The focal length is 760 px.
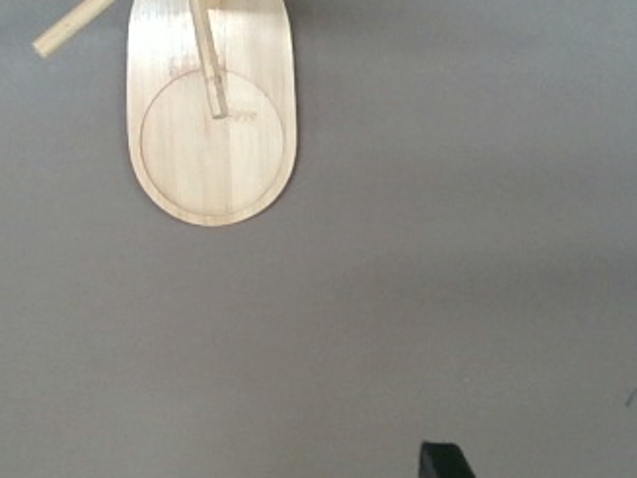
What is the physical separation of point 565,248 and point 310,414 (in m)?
0.257

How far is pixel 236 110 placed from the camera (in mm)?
601

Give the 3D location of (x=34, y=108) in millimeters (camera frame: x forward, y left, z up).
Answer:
(593, 232, 106)

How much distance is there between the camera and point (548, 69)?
62.5 centimetres

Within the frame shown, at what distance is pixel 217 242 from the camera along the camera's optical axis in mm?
628

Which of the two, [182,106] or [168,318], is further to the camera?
[168,318]

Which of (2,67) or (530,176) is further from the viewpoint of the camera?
(530,176)

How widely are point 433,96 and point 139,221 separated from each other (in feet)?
0.860

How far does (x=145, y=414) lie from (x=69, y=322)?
0.103 m

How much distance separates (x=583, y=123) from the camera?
636 millimetres

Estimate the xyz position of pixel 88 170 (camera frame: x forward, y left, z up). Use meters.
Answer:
(0.607, 0.190, 0.056)

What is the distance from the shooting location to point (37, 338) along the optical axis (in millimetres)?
630

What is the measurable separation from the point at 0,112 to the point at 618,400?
22.78 inches

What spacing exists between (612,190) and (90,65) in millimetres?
441

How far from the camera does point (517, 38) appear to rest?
0.617 metres

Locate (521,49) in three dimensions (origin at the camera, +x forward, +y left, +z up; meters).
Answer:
(0.619, -0.162, 0.153)

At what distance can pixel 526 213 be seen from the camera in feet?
2.121

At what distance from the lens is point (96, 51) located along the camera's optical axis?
58.9 cm

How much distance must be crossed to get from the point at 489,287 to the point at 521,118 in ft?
0.471

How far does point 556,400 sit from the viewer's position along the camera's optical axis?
0.681 m
